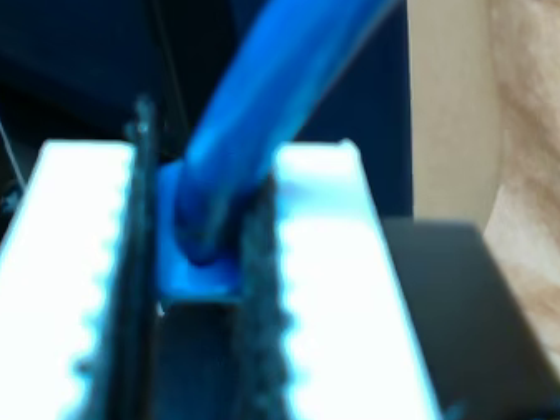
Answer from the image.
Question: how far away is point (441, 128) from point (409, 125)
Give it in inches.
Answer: 0.6

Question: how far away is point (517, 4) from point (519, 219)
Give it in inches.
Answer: 3.3

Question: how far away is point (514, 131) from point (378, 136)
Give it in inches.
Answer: 3.5

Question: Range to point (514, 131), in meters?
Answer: 0.349

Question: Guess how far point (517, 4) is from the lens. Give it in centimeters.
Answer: 31.6

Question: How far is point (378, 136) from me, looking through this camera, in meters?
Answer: 0.431

